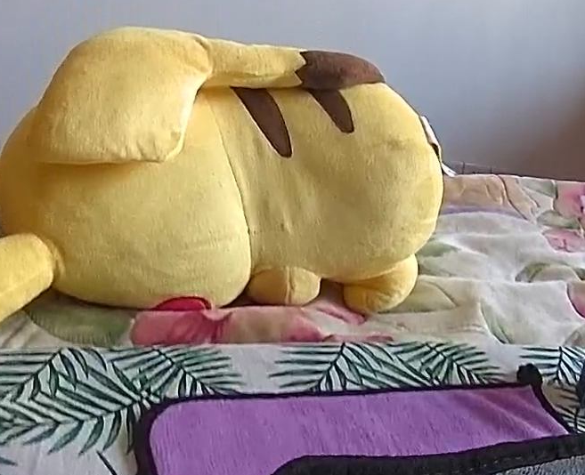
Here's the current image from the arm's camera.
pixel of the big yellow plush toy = (223,192)
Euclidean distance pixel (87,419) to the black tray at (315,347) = Not in frame
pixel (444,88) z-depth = 159.1 centimetres
